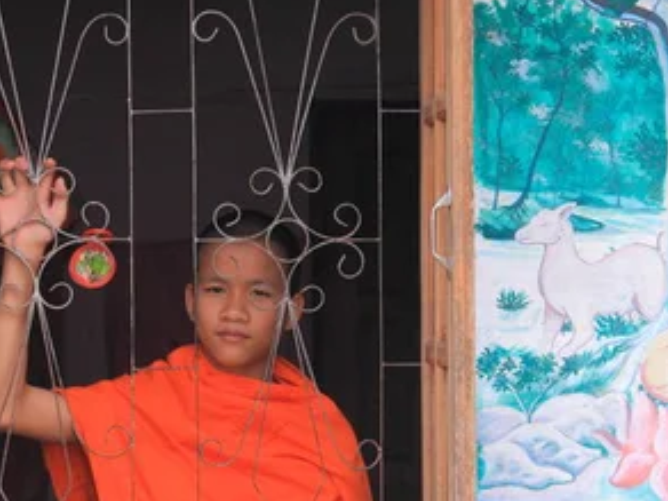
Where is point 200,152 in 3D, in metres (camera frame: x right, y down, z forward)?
(-0.29, -0.21, 4.24)

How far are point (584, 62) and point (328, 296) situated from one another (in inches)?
29.5

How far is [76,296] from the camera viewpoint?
4.22 meters

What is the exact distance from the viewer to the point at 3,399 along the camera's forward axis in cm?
421

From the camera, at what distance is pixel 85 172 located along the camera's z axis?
4.23m

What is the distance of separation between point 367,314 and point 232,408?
1.18 feet

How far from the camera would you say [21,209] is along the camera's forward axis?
420 centimetres

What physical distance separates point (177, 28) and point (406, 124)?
0.54 meters

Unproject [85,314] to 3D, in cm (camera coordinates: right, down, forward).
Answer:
(-54, 14, 424)

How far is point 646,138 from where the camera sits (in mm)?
4072

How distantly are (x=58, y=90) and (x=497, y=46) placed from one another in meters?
0.96

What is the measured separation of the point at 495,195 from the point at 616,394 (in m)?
0.49

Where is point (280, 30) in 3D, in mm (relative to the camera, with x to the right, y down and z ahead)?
(-118, -481, 4264)

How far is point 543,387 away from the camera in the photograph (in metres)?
4.07

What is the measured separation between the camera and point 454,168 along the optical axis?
3.71 metres

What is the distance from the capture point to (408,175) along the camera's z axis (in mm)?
4230

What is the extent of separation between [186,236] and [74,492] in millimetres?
605

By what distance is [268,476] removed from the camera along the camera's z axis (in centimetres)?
424
